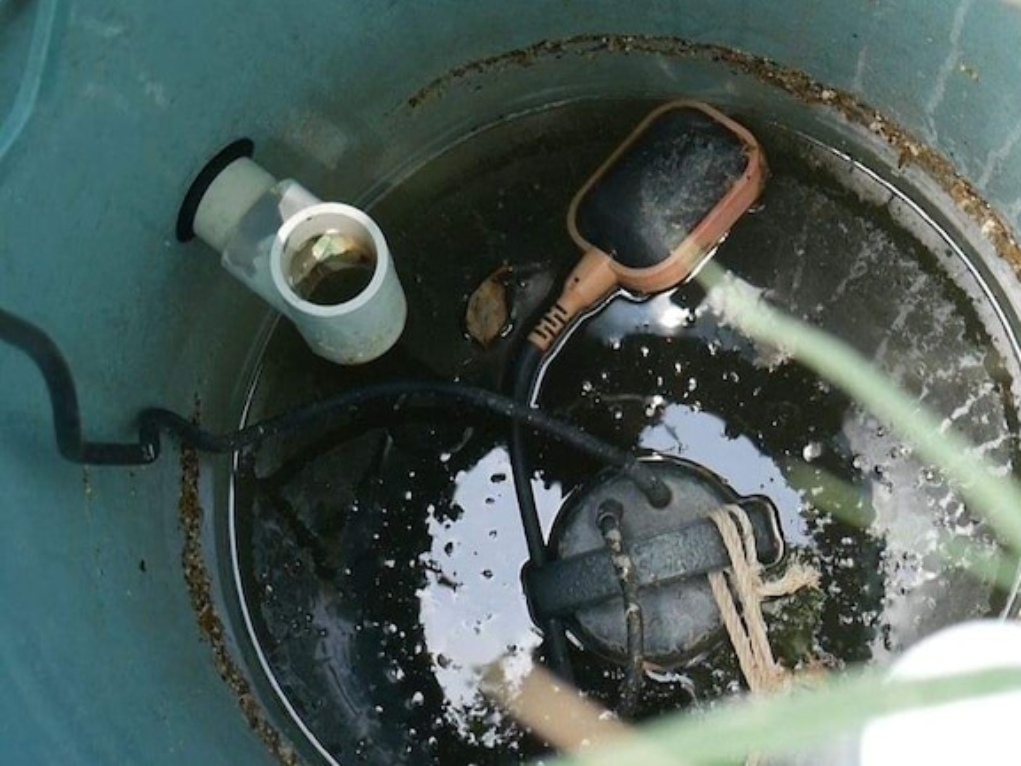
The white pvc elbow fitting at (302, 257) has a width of 0.060 m.
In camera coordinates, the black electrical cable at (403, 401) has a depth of 1.101 m.
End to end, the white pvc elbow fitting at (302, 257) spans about 0.121 m.
